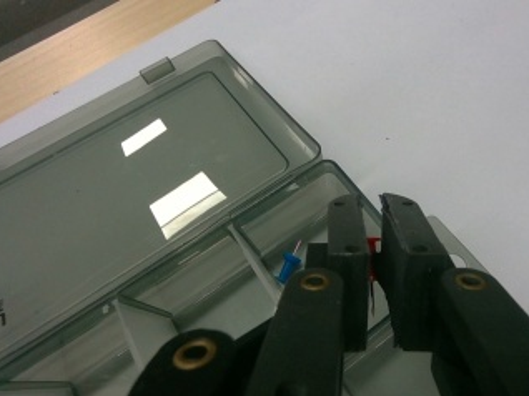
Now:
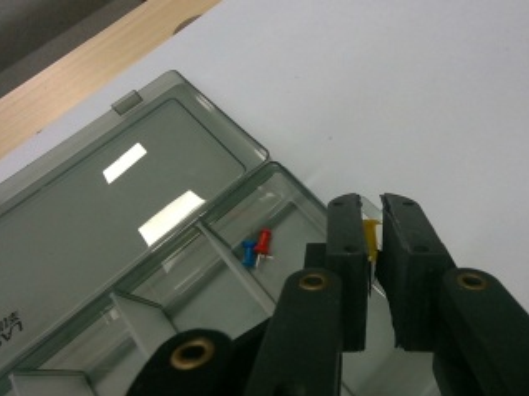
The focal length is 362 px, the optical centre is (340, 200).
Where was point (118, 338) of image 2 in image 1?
[115, 349]
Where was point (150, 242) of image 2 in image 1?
[167, 235]
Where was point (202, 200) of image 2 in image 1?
[231, 193]
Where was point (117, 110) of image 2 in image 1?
[145, 78]
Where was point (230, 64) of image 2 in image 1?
[278, 40]
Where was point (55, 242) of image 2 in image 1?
[58, 220]
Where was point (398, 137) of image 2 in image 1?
[469, 146]
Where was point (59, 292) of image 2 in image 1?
[54, 280]
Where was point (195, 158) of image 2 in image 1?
[228, 143]
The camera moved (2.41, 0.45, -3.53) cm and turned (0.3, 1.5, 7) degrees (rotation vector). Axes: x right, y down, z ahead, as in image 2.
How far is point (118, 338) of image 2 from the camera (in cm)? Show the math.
Same point in image 1: (115, 349)
Lens distortion: small
Corrected for the turn = (115, 349) rotated by (-0.3, -1.5, -7) degrees = (122, 381)
Disparity in y = 381 - 338 = 43 px
Pixels from centre = 381 - 200 = 181 px
Depth = (focal length × move down - pixels from centre × move ahead) / disparity = (362 × 0.45 - 181 × (-3.53)) / 43 = (162.9 - (-638.93)) / 43 = 801.83 / 43 = 18.6 cm
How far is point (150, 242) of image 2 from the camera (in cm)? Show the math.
Same point in image 1: (167, 235)
Lens distortion: small
Corrected for the turn = (167, 235) rotated by (-0.3, -1.5, -7) degrees = (161, 259)
Disparity in y = 259 - 242 = 17 px
Pixels from centre = 259 - 200 = 59 px
Depth = (focal length × move down - pixels from centre × move ahead) / disparity = (362 × 0.45 - 59 × (-3.53)) / 17 = (162.9 - (-208.27)) / 17 = 371.17 / 17 = 21.8 cm
